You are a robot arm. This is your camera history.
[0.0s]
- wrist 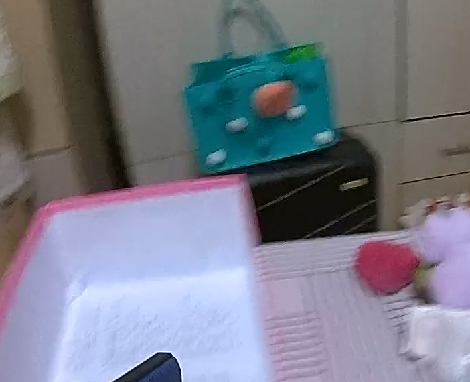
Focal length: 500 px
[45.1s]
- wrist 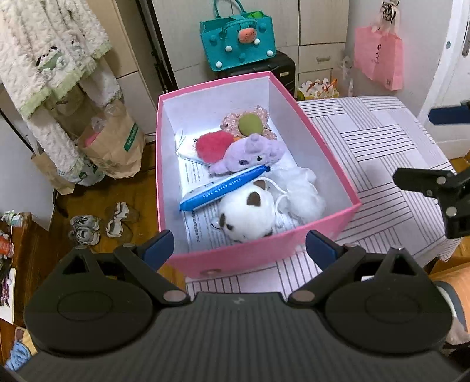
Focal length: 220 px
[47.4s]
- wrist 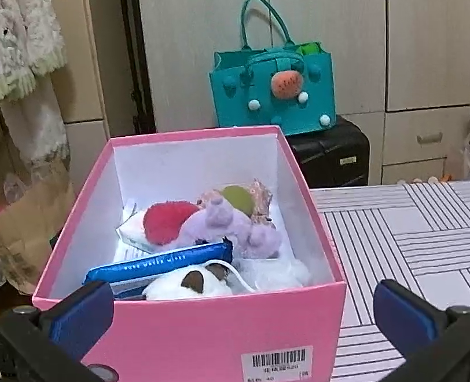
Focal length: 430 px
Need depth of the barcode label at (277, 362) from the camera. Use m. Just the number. 0.28
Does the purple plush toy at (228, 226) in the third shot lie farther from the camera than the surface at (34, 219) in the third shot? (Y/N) N.
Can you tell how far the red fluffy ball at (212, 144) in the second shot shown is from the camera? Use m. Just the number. 0.33
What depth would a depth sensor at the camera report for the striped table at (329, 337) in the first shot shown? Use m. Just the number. 0.42
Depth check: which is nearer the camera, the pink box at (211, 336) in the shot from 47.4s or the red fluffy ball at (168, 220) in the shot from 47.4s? pink box
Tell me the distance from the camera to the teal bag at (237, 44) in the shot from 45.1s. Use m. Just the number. 0.76
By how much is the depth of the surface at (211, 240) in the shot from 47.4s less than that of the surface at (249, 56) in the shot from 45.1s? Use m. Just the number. 0.43
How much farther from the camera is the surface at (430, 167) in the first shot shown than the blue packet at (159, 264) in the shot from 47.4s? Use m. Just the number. 0.98
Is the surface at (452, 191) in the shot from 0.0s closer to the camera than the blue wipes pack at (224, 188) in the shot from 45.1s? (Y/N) N.
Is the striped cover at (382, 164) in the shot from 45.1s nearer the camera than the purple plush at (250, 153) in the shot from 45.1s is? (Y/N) N.
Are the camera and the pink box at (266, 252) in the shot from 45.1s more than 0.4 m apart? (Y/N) N.
